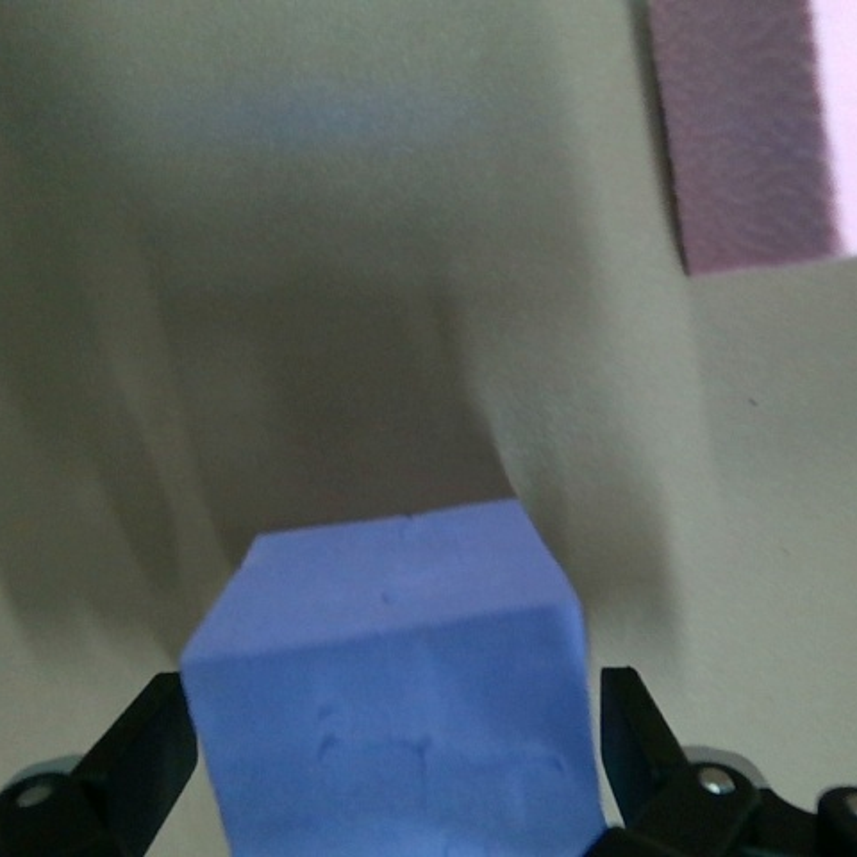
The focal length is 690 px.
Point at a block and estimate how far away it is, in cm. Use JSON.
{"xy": [388, 670], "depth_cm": 10.8}
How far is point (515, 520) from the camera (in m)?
0.15
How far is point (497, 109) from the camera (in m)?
0.15
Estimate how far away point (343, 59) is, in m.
0.14
